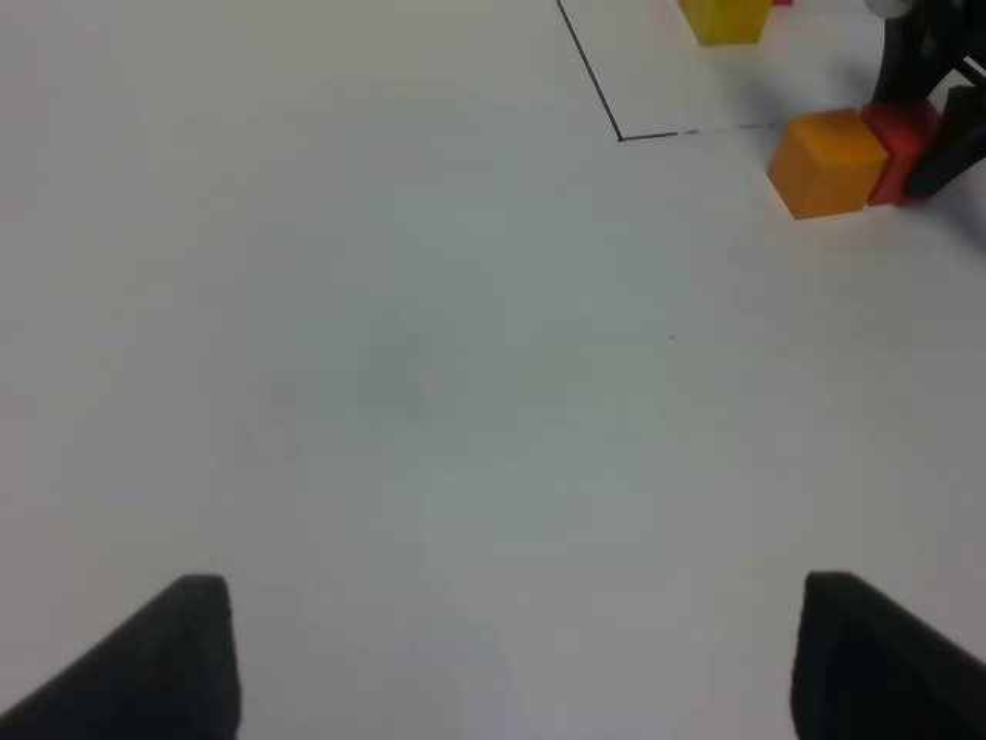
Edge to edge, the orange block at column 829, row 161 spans 6.2 cm.
